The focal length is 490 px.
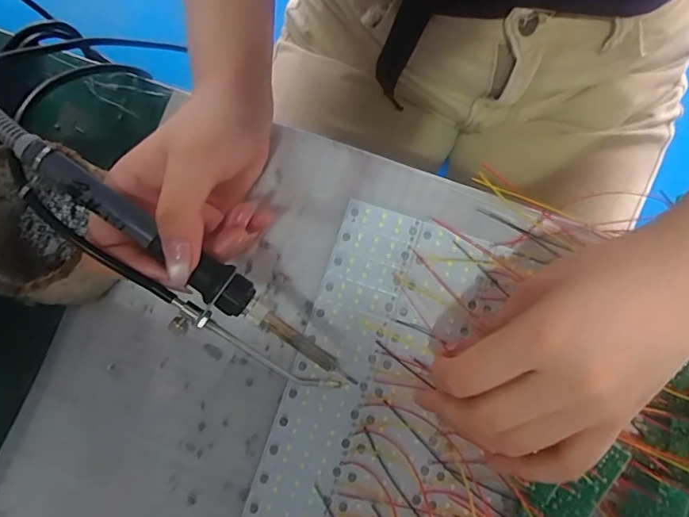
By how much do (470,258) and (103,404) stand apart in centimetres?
22.9

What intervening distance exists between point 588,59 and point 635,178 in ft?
0.420

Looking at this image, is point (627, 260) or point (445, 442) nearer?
point (627, 260)

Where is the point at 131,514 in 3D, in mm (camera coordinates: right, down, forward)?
(-117, 141, 271)

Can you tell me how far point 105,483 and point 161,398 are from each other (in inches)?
2.12

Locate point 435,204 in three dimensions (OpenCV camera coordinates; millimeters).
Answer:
(56, -33, 298)

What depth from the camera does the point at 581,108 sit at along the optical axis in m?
0.428

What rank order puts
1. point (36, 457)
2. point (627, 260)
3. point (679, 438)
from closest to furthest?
point (627, 260), point (679, 438), point (36, 457)

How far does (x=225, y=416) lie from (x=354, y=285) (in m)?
0.106

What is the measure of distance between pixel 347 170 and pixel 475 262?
0.316 feet

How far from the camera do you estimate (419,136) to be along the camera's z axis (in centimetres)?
49.0

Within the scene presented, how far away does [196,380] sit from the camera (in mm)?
283

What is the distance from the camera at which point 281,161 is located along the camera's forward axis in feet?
1.007

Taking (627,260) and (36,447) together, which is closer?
(627,260)

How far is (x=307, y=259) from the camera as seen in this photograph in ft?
0.969

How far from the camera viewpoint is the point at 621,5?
1.116 ft

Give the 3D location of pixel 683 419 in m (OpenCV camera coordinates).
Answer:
(0.175, 0.083, 0.250)

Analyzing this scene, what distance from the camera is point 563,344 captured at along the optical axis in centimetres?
19.7

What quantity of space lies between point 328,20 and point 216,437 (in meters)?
0.388

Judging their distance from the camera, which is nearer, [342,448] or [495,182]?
[342,448]

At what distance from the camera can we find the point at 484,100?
431mm

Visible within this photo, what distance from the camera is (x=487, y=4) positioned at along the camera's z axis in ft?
1.126

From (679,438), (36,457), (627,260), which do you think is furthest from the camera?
(36,457)
